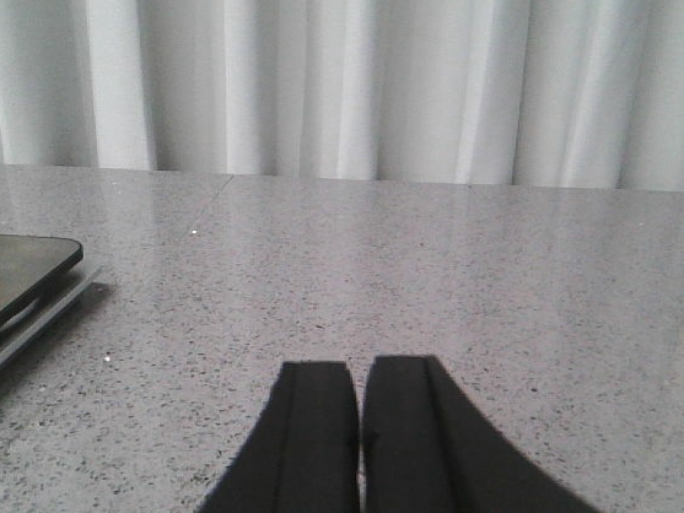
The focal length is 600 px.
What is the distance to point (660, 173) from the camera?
0.705 metres

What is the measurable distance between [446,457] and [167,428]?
0.728 feet

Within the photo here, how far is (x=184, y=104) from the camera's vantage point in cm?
69.9

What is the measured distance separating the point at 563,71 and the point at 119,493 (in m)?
0.616

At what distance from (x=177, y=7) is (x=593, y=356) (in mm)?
558

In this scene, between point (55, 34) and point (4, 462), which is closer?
point (4, 462)

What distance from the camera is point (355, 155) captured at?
0.700m

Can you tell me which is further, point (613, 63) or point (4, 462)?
point (613, 63)

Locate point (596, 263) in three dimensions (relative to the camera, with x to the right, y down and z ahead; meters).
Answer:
(0.202, 0.005, 0.481)

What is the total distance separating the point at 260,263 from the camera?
45.8cm

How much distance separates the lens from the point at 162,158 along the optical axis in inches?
28.15

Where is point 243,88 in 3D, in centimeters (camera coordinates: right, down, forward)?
(-11.0, -18.8, 67.5)

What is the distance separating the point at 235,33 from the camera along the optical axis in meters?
0.652

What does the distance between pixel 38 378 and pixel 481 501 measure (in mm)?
294

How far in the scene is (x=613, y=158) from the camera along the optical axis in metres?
0.695

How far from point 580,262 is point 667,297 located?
73 mm

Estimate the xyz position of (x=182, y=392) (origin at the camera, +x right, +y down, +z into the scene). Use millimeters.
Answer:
(-78, 67, 301)

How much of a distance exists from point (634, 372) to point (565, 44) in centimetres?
44.5

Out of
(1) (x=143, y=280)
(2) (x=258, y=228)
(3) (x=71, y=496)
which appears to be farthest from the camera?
(2) (x=258, y=228)

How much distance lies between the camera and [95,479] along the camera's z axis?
0.245m

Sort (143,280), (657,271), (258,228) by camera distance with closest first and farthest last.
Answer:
(143,280), (657,271), (258,228)

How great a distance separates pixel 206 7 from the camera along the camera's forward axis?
25.94 inches

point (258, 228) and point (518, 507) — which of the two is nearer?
point (518, 507)
